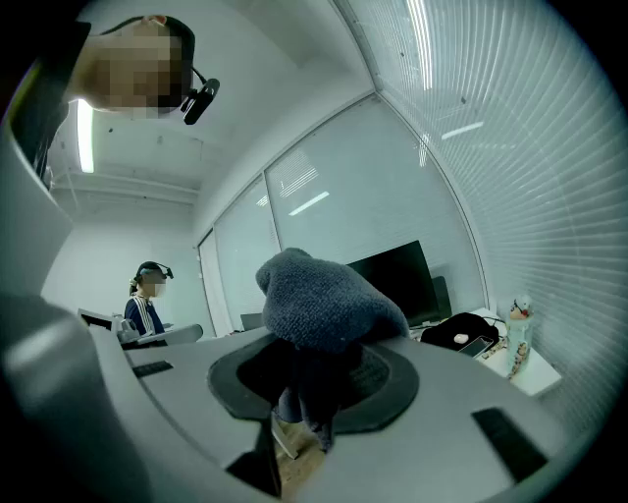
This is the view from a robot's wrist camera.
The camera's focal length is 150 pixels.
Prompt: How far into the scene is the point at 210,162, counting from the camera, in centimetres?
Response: 219.3 centimetres.

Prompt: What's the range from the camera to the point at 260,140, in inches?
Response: 57.9 inches.

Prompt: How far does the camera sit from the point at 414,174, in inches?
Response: 29.0 inches.

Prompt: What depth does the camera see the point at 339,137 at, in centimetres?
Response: 99.2 centimetres.

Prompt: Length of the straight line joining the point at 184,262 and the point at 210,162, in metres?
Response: 1.945 metres.

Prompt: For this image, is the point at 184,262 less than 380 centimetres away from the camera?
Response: Yes.

